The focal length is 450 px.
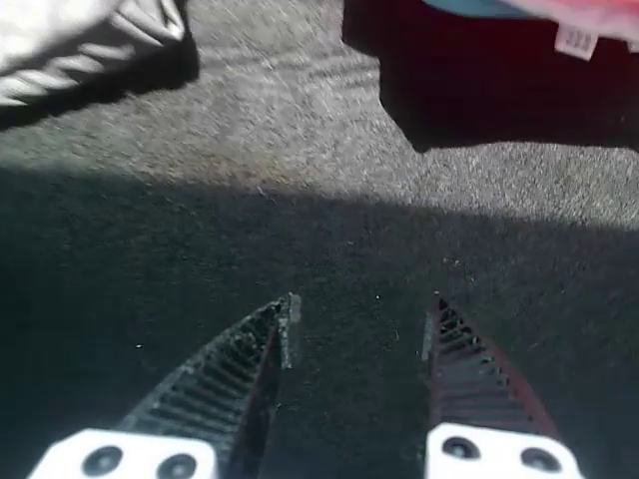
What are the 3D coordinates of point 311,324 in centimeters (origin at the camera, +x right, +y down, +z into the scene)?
(-0.2, 4.3, 21.3)

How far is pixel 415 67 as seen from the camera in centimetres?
20.4

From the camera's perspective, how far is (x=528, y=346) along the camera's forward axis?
0.22 m

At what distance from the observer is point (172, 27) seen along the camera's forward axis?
19.4 cm

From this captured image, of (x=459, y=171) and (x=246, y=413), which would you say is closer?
(x=246, y=413)

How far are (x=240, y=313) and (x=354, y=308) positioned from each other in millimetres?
54

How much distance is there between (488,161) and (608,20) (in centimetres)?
8.0

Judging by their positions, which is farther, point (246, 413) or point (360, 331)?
point (360, 331)

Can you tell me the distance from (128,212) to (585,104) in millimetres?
214

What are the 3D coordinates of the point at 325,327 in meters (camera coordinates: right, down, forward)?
(0.005, 0.044, 0.213)

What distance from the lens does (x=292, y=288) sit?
210 mm

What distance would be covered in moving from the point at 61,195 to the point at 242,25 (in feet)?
0.36

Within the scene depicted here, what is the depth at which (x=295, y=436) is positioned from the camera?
0.712 ft

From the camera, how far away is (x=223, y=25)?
19.8cm

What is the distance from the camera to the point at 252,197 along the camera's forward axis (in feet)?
0.67

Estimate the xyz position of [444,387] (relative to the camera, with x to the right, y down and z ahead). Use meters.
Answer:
(0.027, 0.032, 0.095)

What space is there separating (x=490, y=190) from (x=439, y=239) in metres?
0.03

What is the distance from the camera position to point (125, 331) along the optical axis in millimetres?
207

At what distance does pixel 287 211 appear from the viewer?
8.15 inches

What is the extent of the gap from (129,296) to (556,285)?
200 millimetres
